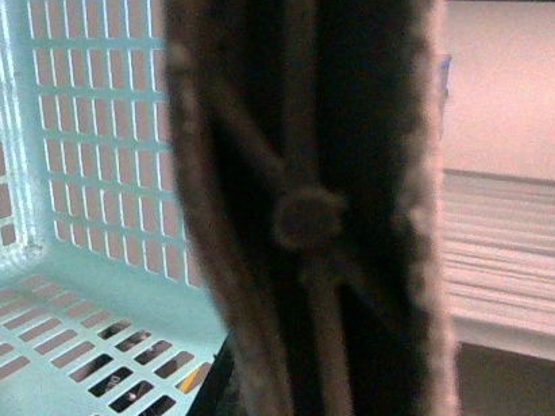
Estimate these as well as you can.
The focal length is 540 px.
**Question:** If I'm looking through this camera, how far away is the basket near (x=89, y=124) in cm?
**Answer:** roughly 29.7 cm

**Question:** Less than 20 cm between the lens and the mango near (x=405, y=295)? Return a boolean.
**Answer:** no mango in view

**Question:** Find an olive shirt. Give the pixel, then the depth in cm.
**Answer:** olive shirt not visible

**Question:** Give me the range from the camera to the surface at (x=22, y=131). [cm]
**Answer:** roughly 31.8 cm

